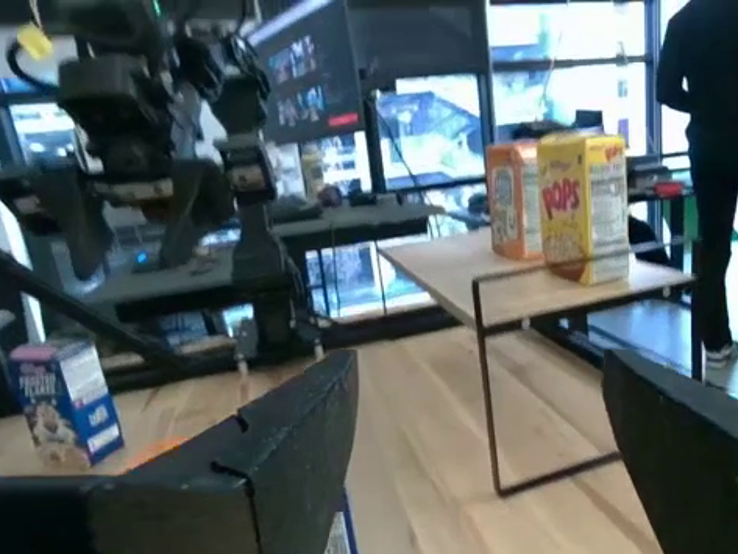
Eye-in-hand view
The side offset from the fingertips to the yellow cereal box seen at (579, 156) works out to 0.102 m to the right.
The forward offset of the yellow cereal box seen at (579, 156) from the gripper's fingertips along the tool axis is 0.329 m.
